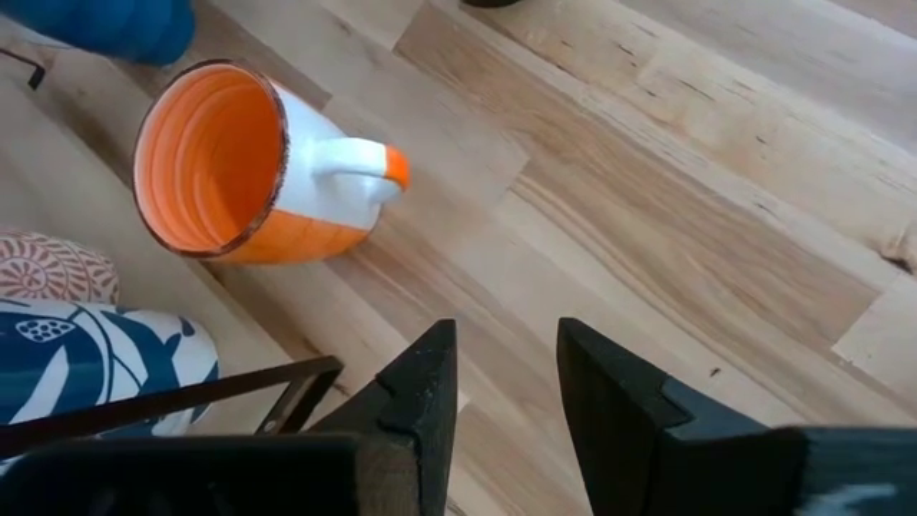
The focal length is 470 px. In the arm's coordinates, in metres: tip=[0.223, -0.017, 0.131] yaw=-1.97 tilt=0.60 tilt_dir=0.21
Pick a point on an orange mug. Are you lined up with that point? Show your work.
Orange mug: pixel (235, 164)
Spot straight below the gripper: (588, 326)
Error right in the picture ≈ -0.173 m
Error up in the picture ≈ 0.086 m
Picture right, in the arm's axes = (cos(yaw), sin(yaw)) = (cos(-1.97), sin(-1.97)) = (-0.389, -0.921)
Picture up, in the arm's axes = (-sin(yaw), cos(yaw)) = (0.921, -0.389)
Move = error right × picture right + error up × picture up = -0.173 × (-0.389, -0.921) + 0.086 × (0.921, -0.389) = (0.147, 0.126) m
Goal = tip + move = (0.223, -0.017) + (0.147, 0.126) = (0.370, 0.109) m
Distance to move = √(0.147² + 0.126²) = 0.194 m
Lined up (within 0.02 m)? 0.194 ≥ 0.02, so no
